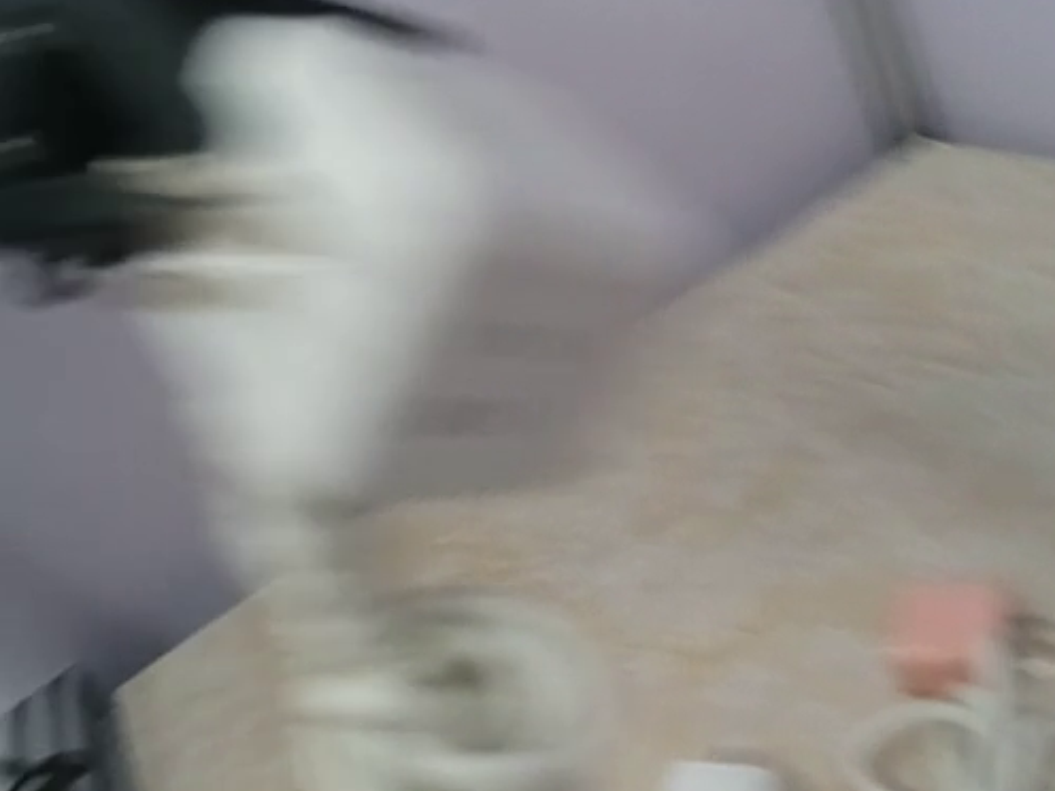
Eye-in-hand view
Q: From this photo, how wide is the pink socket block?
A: Roughly 36 millimetres
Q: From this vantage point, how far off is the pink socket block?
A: Roughly 397 millimetres
